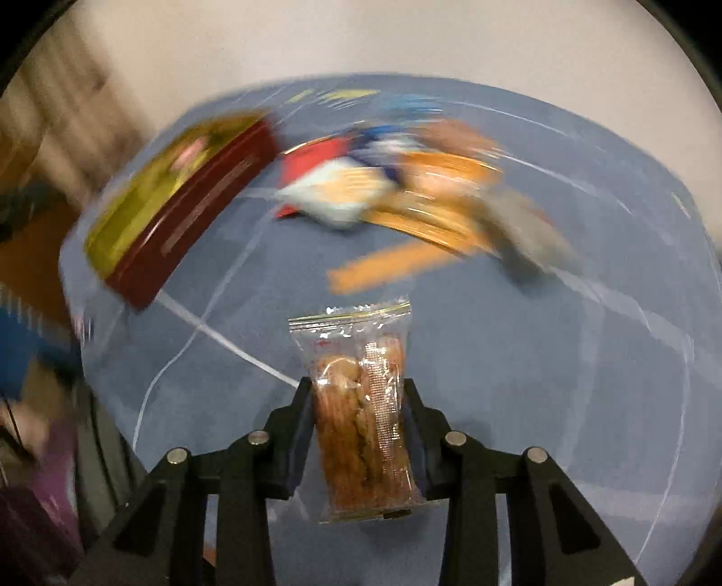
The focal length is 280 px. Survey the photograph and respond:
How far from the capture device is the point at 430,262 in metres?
0.18

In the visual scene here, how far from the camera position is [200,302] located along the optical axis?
7.87 inches

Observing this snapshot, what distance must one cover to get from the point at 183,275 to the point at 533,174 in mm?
350

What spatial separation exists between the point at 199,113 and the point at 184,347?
0.75 metres

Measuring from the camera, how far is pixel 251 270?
20.3 cm

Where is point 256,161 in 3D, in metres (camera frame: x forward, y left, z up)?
(0.258, 0.109, 0.166)

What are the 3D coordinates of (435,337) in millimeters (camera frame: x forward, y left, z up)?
(155, -46, -15)

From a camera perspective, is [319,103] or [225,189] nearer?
[225,189]

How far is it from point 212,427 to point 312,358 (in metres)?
0.10

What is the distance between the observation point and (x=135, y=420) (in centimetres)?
15.7

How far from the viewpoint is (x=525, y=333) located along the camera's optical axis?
0.477ft

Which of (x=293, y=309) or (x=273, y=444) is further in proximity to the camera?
(x=293, y=309)

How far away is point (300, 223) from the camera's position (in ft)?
0.71

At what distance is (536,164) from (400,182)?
164 millimetres

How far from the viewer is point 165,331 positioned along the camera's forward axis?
0.19m

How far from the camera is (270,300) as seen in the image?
0.611 ft

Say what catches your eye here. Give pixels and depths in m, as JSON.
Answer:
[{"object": "cookie pack", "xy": [361, 406], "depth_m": 0.106}]

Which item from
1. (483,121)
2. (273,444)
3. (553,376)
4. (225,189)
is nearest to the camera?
(273,444)
